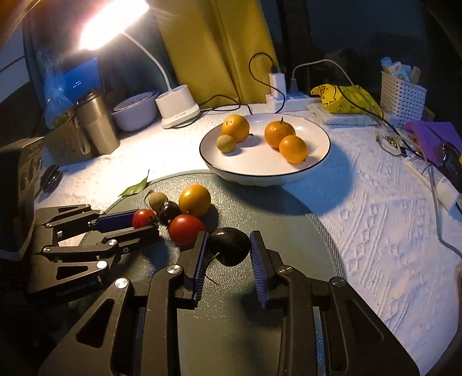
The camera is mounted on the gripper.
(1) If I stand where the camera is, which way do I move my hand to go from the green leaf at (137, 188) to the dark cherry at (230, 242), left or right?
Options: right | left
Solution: right
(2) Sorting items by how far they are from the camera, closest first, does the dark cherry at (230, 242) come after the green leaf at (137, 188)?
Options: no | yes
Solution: no
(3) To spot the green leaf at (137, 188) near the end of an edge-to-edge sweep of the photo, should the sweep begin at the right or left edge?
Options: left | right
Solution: right
